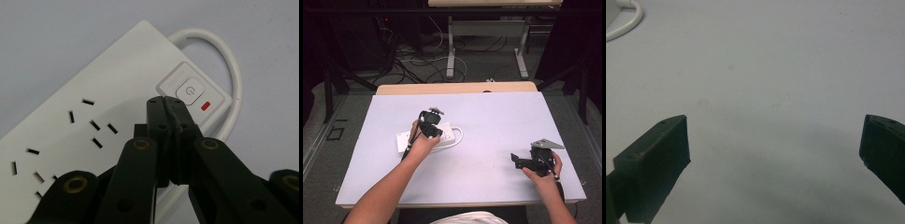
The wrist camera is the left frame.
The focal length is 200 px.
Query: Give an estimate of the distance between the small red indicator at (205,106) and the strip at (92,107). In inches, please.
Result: 2.8
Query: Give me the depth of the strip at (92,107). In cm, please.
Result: 12.8
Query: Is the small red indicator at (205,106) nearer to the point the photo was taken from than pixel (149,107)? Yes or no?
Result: No.
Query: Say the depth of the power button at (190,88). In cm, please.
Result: 13.0
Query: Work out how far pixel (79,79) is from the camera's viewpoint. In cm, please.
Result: 13.2
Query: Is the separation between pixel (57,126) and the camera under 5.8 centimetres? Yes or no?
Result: No.
